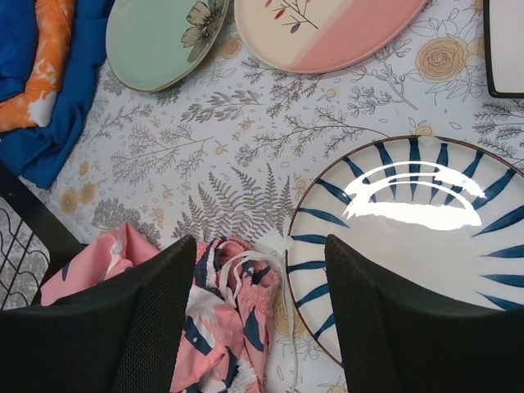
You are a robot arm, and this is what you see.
Operator: Measure the sideways offset of the blue-striped plate at (430,208) from the jaws.
Robot: Right by 13.6 centimetres
Operator: So is the pink cloth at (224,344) left of the fingers, or right of them?
Robot: Left
Operator: how far ahead along the gripper direction is the teal plate at (159,38)
Robot: 34.3 centimetres
Operator: In the photo, does the teal plate at (159,38) appear to the left of the hand? (yes/no)
Robot: Yes
Operator: How far is it, along the gripper's heading, from the fingertips to the blue-striped plate at (430,208)?
Robot: 8.0 centimetres
